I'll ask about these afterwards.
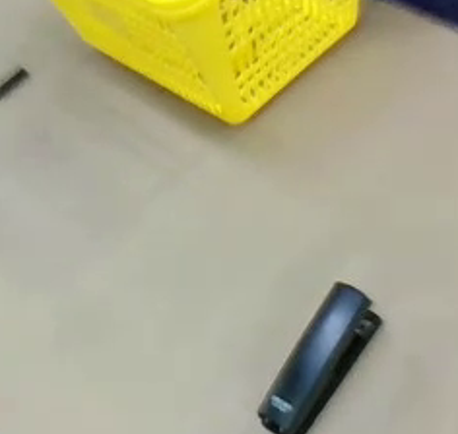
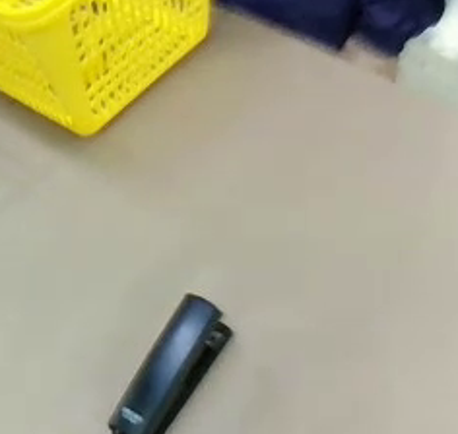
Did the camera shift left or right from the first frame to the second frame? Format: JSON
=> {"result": "right"}
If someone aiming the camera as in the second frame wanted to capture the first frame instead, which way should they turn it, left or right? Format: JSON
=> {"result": "left"}
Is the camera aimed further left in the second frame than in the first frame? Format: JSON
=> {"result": "no"}
